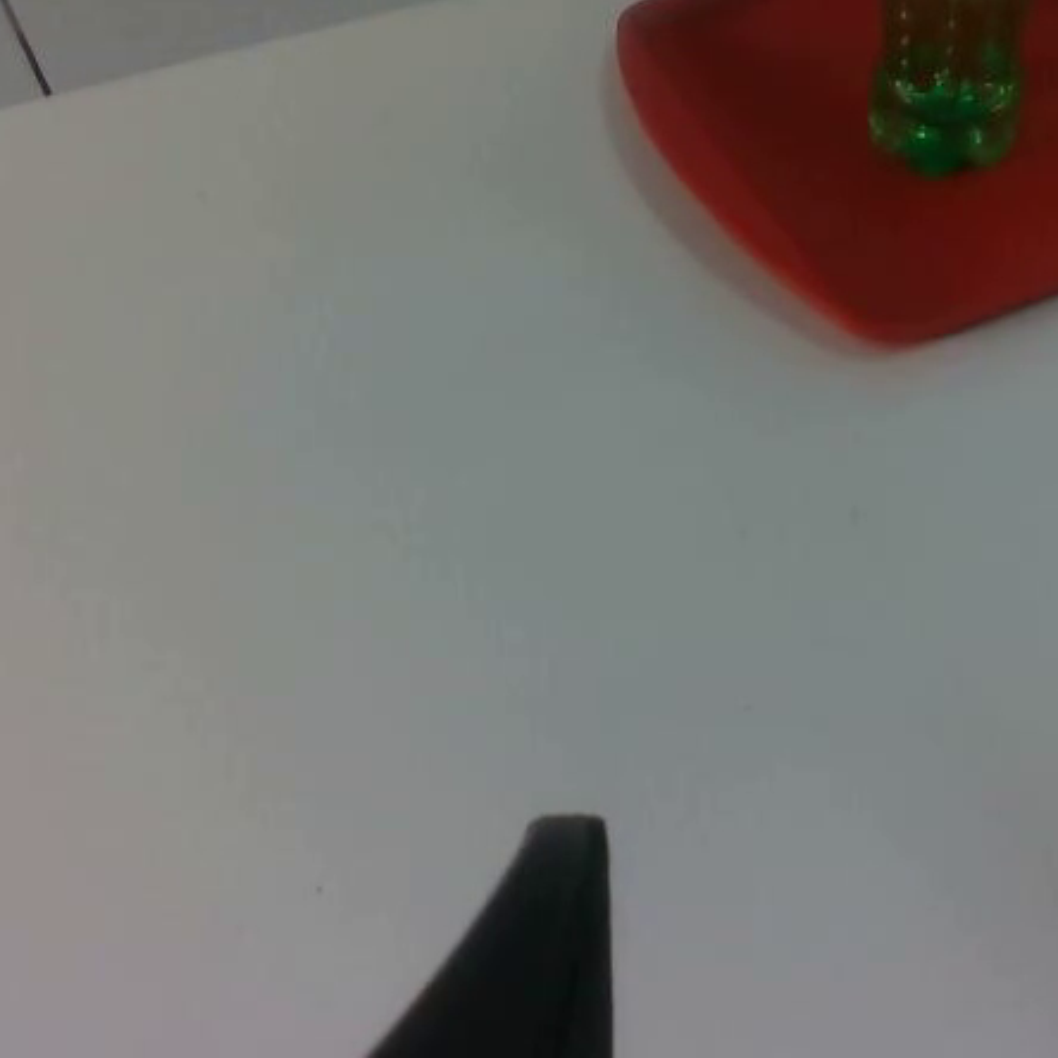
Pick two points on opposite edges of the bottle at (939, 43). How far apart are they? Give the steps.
Physical size ≈ 5.2 cm
Edge pixels: (885, 41), (1018, 46)
Size in the image = √((1018 - 885)² + (46 - 41)²) = 133 px
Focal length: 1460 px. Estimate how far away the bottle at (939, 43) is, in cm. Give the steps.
Distance = focal length · physical size / size in the image = 1460 · 5.2 / 133 = 57.1 cm
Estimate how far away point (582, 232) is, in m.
0.617
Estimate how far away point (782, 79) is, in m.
0.668
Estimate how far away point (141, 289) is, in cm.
61.6
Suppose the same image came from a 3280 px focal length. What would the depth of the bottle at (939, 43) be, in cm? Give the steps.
Distance = focal length · physical size / size in the image = 3280 · 5.2 / 133 = 128.2 cm
